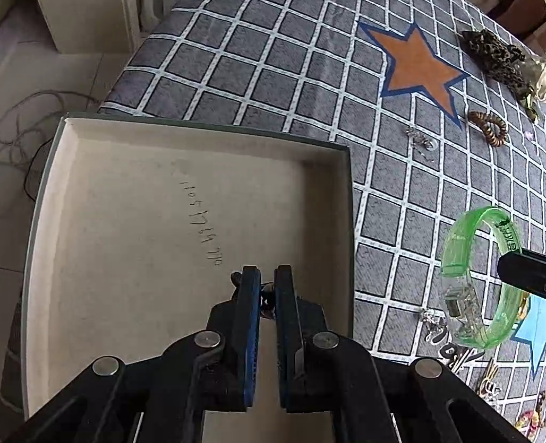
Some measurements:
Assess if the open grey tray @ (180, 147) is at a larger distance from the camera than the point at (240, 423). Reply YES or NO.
YES.

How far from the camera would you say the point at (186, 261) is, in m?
Roughly 0.222 m.

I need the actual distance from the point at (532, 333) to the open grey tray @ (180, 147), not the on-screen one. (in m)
About 0.433 m.

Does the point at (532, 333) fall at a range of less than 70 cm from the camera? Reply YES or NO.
YES.

